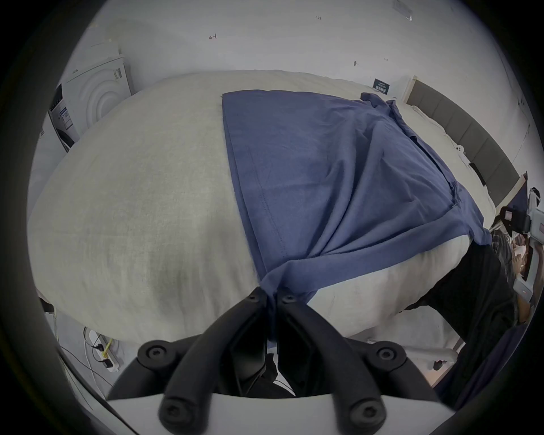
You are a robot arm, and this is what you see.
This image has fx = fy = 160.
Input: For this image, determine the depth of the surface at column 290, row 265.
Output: 11.3 centimeters
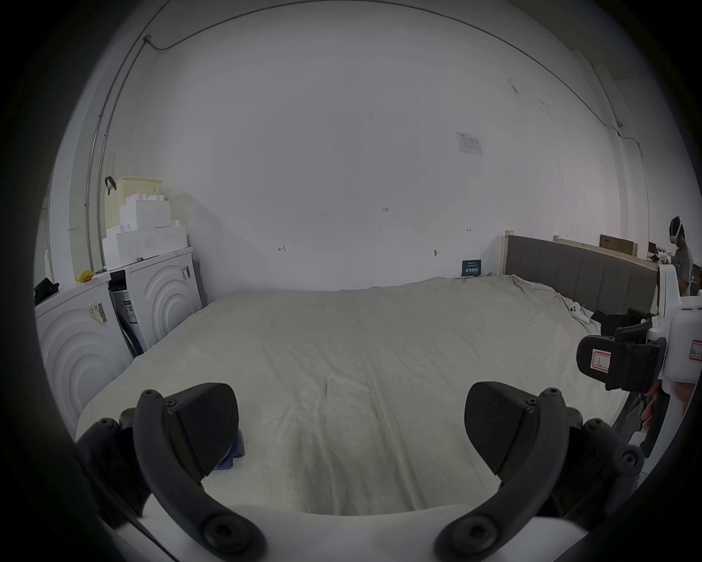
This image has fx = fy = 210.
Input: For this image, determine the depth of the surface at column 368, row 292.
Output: 115.4 centimeters
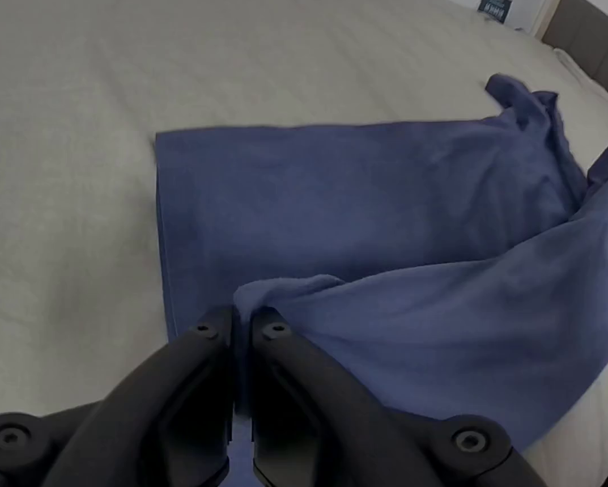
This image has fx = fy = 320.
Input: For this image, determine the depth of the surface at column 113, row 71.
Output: 24.1 centimeters
